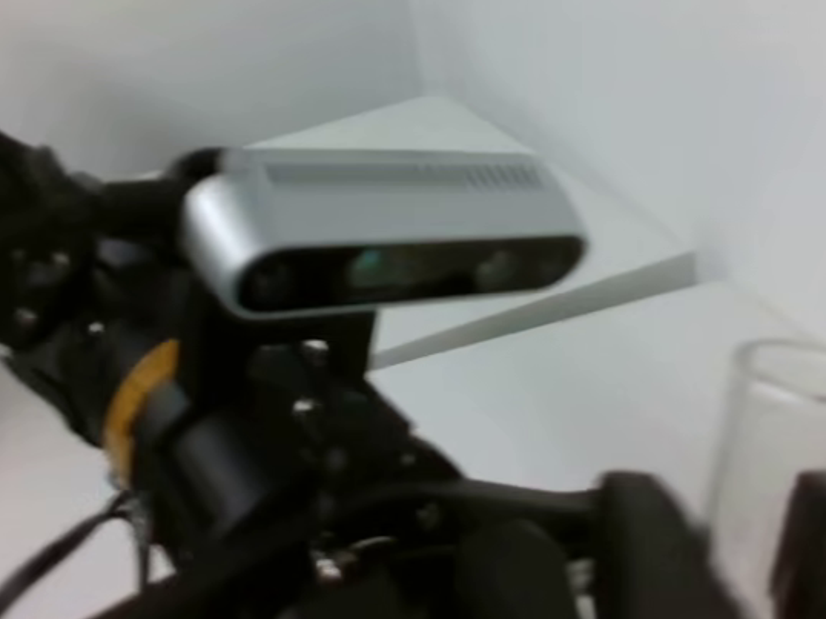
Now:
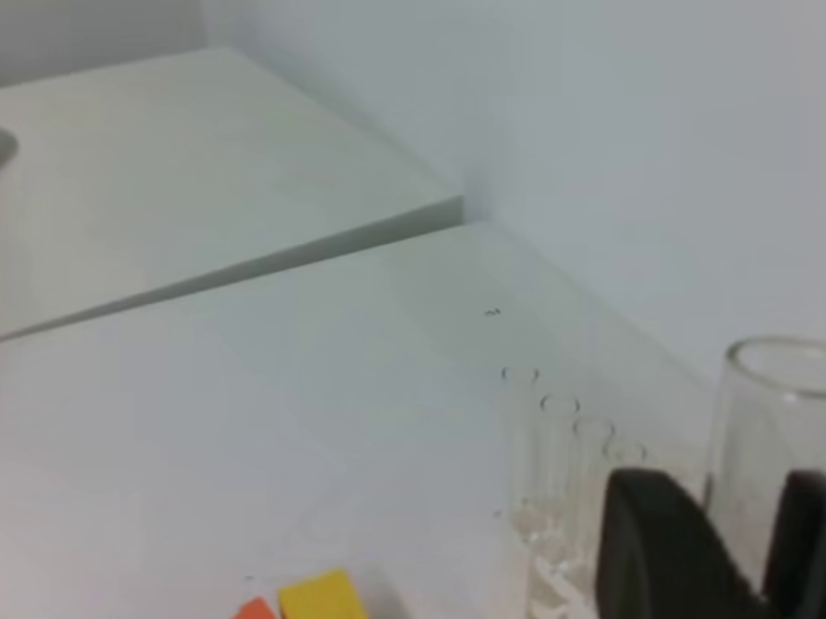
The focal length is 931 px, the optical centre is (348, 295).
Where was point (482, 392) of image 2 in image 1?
[709, 495]
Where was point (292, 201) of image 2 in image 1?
hidden
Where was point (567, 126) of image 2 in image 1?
[814, 173]
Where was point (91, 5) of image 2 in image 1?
[310, 62]
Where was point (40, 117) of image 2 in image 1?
hidden
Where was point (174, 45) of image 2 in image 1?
[391, 94]
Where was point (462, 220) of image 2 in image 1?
[692, 277]
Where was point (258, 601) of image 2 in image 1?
out of view
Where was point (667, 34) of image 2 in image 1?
out of view
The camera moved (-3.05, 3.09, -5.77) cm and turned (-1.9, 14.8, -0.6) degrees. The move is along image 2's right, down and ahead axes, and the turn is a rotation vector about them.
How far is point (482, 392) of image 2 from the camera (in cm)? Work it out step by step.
In image 1: (709, 495)
Lens distortion: small
Without the rotation = (709, 495) rotated by (1.9, -14.8, 0.6) degrees = (449, 454)
Shift in y = 454 - 392 = 62 px
Pixels from centre = 454 - 295 = 159 px
Depth = (focal length * move down - pixels from centre * move ahead) / shift = (931 * 3.09 - 159 * (-5.77)) / 62 = (2876.79 - (-917.43)) / 62 = 3794.22 / 62 = 61.2 cm
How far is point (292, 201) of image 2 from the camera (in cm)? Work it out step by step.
In image 1: hidden, so can't triangulate
Depth by eye: about 87.8 cm
